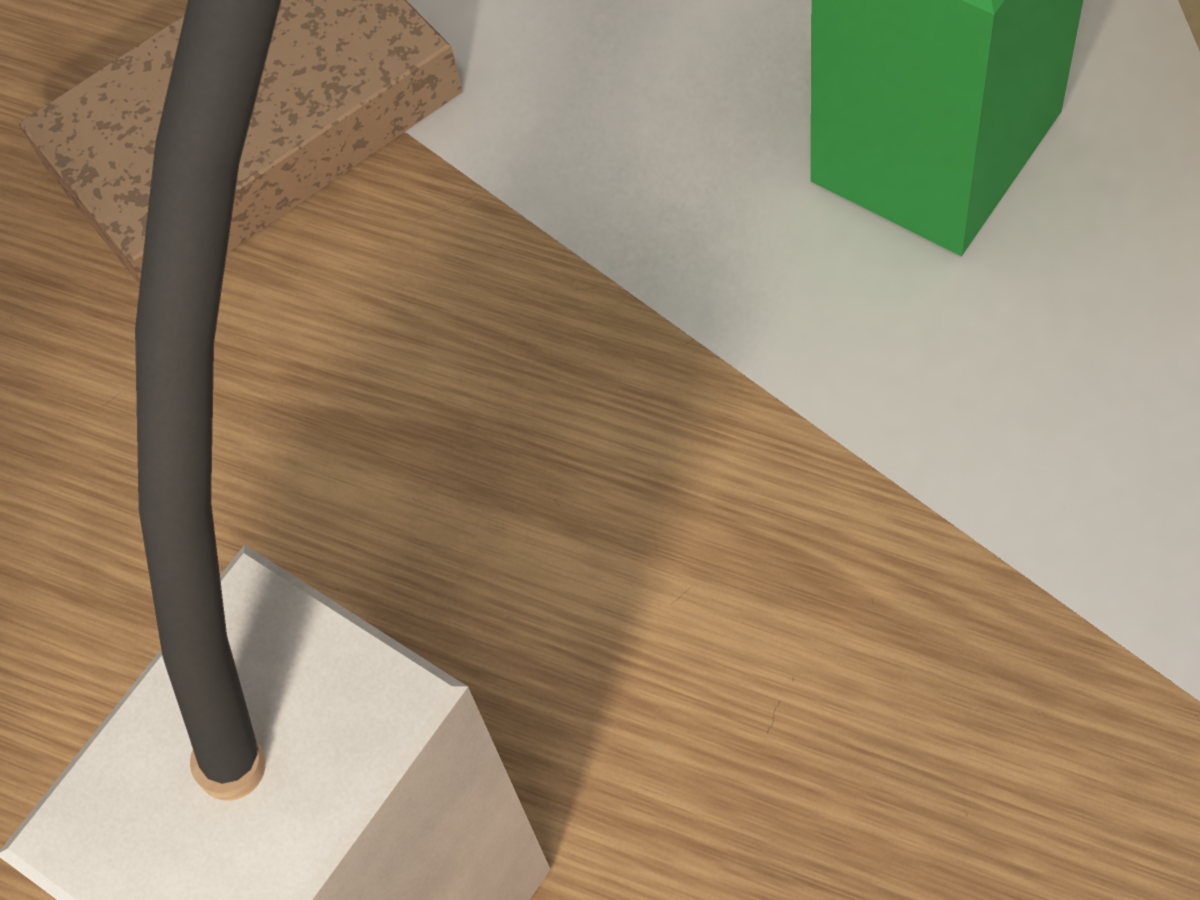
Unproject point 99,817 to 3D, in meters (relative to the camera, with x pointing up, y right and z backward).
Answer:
(-0.068, -0.093, -0.365)

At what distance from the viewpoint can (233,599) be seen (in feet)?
1.255

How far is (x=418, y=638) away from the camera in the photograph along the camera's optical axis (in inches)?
20.75

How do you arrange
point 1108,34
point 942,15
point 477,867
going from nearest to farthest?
point 477,867 < point 942,15 < point 1108,34

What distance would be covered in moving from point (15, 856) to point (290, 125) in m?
0.274

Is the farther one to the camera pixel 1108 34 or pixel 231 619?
pixel 1108 34

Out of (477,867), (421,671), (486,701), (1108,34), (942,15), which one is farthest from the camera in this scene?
(1108,34)

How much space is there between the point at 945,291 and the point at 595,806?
0.179 metres

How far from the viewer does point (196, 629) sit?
12.62 inches

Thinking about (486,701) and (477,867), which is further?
(486,701)

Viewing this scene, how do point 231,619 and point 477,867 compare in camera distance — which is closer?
point 231,619

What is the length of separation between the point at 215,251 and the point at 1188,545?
330 millimetres

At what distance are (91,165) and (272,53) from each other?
0.064 metres

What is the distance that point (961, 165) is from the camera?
0.525 m

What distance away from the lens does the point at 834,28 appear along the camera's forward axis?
0.509 meters

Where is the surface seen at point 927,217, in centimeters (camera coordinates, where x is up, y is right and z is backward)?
(6.6, 9.3, -55.6)

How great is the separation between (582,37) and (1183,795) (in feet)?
0.952

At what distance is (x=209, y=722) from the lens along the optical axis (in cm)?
34.3

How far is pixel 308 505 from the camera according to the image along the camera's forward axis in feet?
1.798

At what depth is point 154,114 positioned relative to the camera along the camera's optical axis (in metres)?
0.584

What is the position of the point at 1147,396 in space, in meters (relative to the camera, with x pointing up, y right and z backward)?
(0.015, 0.150, -0.539)

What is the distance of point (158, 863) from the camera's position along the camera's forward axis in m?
0.360

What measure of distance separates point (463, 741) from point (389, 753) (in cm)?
2.4
